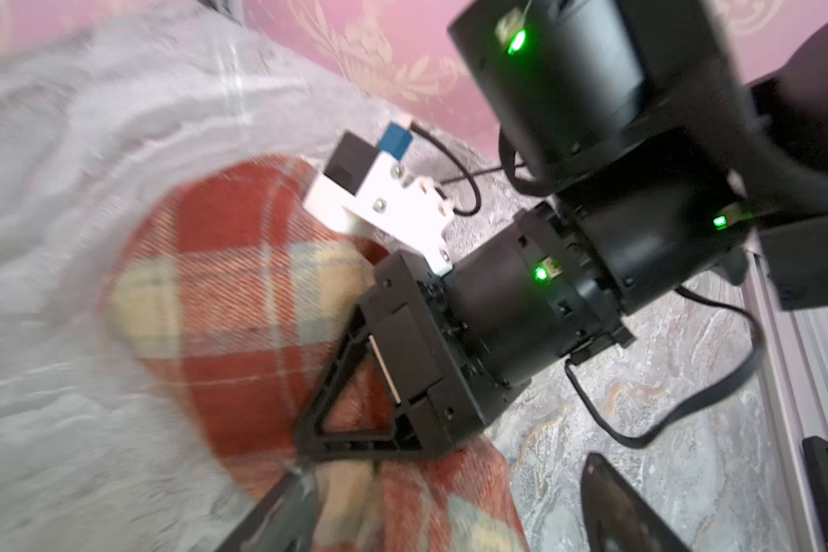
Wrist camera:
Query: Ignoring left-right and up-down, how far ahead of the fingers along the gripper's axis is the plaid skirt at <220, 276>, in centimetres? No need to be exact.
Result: around 9 centimetres
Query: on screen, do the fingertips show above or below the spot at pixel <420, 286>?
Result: below
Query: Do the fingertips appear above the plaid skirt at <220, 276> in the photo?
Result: no
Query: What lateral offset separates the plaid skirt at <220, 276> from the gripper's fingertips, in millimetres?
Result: left: 103 millimetres
